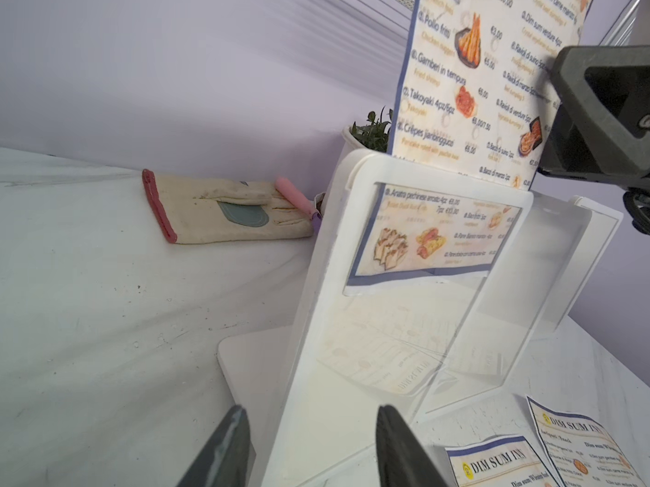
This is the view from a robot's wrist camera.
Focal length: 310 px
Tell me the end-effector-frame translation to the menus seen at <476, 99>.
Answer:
Right by 79 mm, up by 79 mm, forward by 106 mm.
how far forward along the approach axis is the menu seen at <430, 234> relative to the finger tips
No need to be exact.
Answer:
84 mm.
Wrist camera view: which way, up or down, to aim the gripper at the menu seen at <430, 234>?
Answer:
Up.
